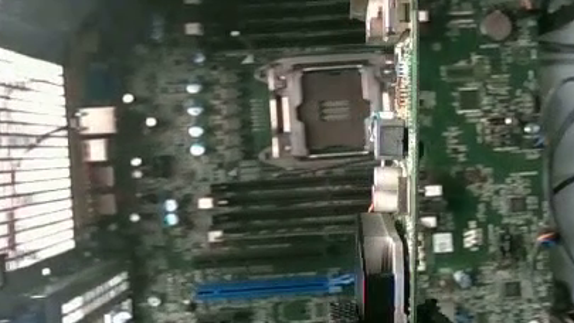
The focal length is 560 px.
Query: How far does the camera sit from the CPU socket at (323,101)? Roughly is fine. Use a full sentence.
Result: Looking through the camera, the CPU socket at (323,101) is about 38cm away.
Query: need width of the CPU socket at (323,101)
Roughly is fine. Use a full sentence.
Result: The CPU socket at (323,101) is roughly 7cm across.
